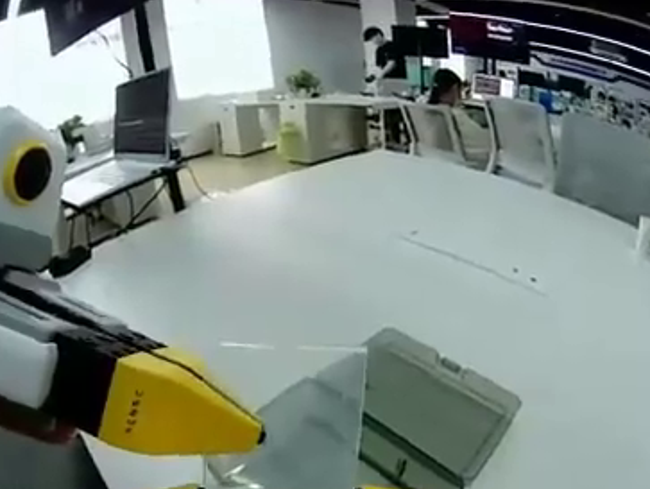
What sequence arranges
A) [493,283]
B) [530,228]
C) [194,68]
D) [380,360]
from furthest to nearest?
[194,68] → [530,228] → [493,283] → [380,360]

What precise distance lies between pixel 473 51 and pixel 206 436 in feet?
10.517

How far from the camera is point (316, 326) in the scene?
44.3 centimetres

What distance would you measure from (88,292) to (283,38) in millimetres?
5673

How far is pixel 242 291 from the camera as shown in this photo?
0.518 metres

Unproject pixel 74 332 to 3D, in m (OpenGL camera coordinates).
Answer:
(-0.071, -0.022, -0.088)

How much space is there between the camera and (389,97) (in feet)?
13.239

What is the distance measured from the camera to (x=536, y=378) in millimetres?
353

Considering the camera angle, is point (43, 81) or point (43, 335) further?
point (43, 81)

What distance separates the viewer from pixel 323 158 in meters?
4.281

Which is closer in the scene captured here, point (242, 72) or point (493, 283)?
point (493, 283)

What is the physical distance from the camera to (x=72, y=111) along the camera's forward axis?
3.287 m

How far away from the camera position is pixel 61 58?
303.4cm

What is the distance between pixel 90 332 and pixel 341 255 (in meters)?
0.525

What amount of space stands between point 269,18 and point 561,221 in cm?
546.4

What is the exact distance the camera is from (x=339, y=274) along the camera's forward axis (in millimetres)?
554

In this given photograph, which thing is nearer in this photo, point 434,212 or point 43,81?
point 434,212

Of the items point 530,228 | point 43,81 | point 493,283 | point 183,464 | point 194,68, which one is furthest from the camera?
point 194,68

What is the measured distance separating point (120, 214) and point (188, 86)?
9.105 ft

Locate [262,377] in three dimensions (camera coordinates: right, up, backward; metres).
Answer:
(-0.021, -0.045, -0.122)

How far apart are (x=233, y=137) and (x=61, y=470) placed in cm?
491.0

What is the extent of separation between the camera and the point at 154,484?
0.244 m

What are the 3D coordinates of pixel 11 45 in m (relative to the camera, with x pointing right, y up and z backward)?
(-3.068, 2.384, -2.558)
